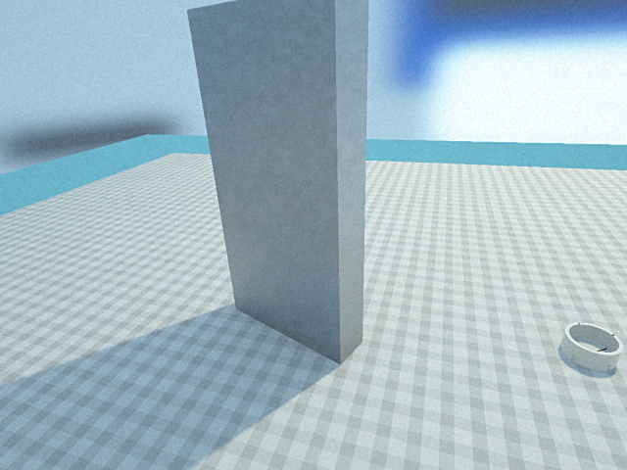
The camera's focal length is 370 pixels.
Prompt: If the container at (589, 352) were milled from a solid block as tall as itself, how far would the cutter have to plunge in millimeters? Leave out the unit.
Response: 12

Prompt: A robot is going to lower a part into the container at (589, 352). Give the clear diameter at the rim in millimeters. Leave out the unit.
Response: 30

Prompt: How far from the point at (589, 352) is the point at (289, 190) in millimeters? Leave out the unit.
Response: 233

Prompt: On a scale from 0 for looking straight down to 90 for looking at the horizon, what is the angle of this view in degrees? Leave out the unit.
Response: 64

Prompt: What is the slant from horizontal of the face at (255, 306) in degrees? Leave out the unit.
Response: 90

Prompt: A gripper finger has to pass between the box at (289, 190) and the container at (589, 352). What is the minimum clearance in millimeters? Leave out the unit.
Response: 147

